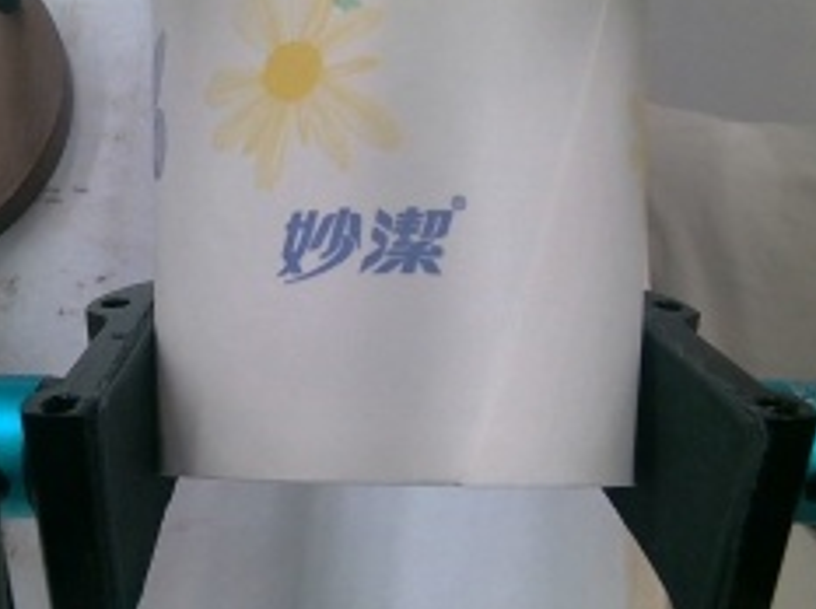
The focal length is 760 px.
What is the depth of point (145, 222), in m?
0.213
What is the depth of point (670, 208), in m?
0.366
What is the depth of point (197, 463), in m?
0.066
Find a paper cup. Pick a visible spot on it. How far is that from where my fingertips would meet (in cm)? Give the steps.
Where the fingertips would meet: at (380, 379), depth ~ 11.4 cm
Paper cup: at (400, 159), depth ~ 5.8 cm
Ahead = object depth - fingertip depth = 5.8 - 11.4 = -5.6 cm
Right of the fingertips ~ -0.3 cm
Down from the fingertips ~ -2.0 cm
Distance = sqrt(ahead**2 + right**2 + down**2) = sqrt((-5.6)**2 + (-0.3)**2 + (-2.0)**2) = 6.0 cm
